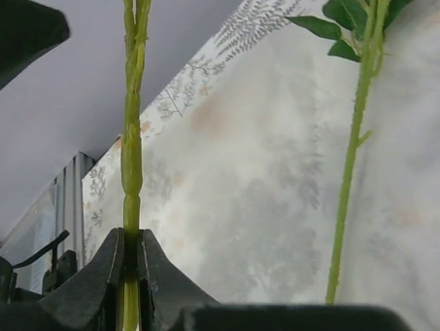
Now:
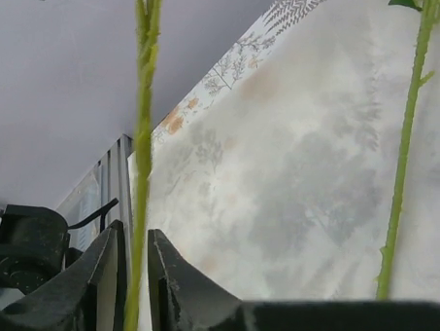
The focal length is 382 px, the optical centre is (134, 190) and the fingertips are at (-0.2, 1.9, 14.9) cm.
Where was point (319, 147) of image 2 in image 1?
[263, 197]
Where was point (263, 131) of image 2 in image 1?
[211, 170]
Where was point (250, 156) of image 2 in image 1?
[197, 196]
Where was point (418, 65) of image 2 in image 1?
[356, 123]
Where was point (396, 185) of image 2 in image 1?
[333, 254]
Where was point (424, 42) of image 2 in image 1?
[363, 97]
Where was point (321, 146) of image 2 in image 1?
[266, 196]
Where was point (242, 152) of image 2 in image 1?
[190, 190]
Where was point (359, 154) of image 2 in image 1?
[301, 210]
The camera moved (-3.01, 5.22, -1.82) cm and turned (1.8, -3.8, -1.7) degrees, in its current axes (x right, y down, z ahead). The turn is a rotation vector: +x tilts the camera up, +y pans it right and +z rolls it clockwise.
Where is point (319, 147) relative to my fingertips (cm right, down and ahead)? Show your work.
In image 1: (263, 197)
Lens distortion: small
Corrected for the turn = (263, 197) rotated by (-1.8, 3.8, 1.7) degrees = (292, 214)
Parallax in y = 214 - 147 = 67 px
Pixels from centre = 214 - 190 = 24 px
Depth = (focal length × move down - pixels from centre × move ahead) / parallax = (382 × 5.22 - 24 × (-1.82)) / 67 = (1994.04 - (-43.68)) / 67 = 2037.72 / 67 = 30.4 cm
Right of the camera = (x - centre x) × depth / focal length = (319 - 134) × 30.4 / 382 = 14.7 cm
Down from the camera = (y - centre y) × depth / focal length = (147 - 190) × 30.4 / 382 = -3.4 cm
Offset = (right, down, depth) - fingertips = (14.7, -3.4, 30.4) - (-0.2, 1.9, 14.9) = (14.9, -5.3, 15.5) cm
Is that point where the fingertips would close? no
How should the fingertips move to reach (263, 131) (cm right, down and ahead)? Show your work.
In image 1: (211, 170)
Lens distortion: small
Corrected for the turn = (211, 170) rotated by (-1.8, 3.8, 1.7) degrees = (238, 185)
Parallax in y = 185 - 131 = 54 px
Pixels from centre = 185 - 190 = -5 px
Depth = (focal length × move down - pixels from centre × move ahead) / parallax = (382 × 5.22 - (-5) × (-1.82)) / 54 = (1994.04 - 9.1) / 54 = 1984.94 / 54 = 36.8 cm
Right of the camera = (x - centre x) × depth / focal length = (263 - 134) × 36.8 / 382 = 12.4 cm
Down from the camera = (y - centre y) × depth / focal length = (131 - 190) × 36.8 / 382 = -5.7 cm
Offset = (right, down, depth) - fingertips = (12.4, -5.7, 36.8) - (-0.2, 1.9, 14.9) = (12.6, -7.6, 21.9) cm
Is that point where the fingertips would close? no
